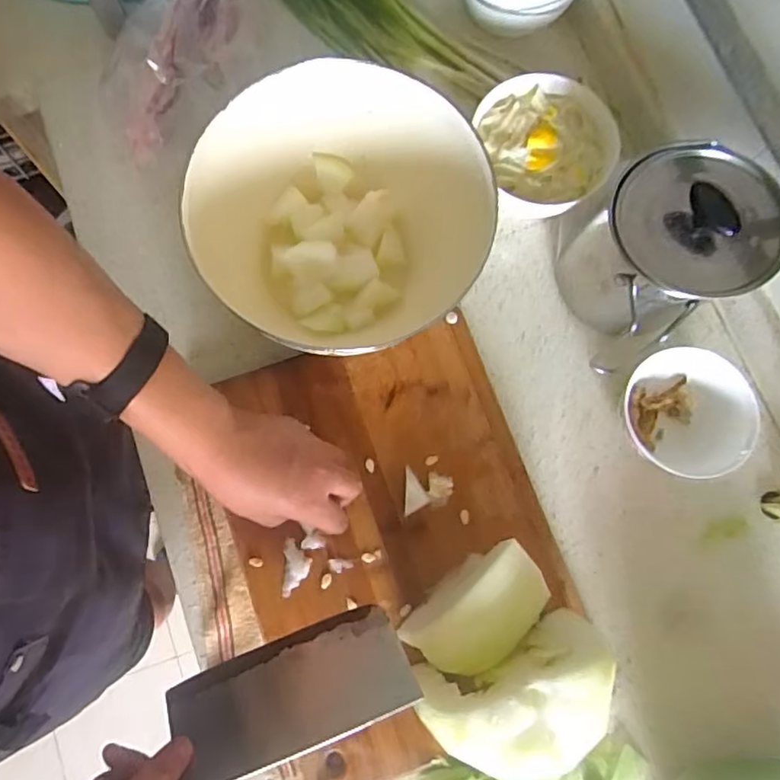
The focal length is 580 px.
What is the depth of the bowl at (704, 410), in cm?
53.1
